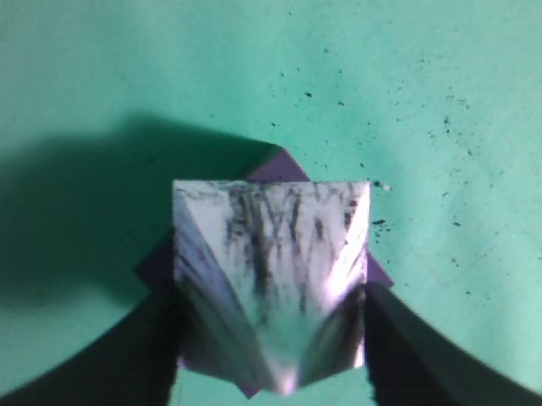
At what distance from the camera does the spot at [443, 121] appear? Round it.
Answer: about 18 centimetres
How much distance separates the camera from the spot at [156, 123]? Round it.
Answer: about 18 centimetres
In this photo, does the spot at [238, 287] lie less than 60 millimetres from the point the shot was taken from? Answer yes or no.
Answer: no
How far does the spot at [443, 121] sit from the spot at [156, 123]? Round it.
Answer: about 13 centimetres
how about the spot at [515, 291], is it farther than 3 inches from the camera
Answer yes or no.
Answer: yes
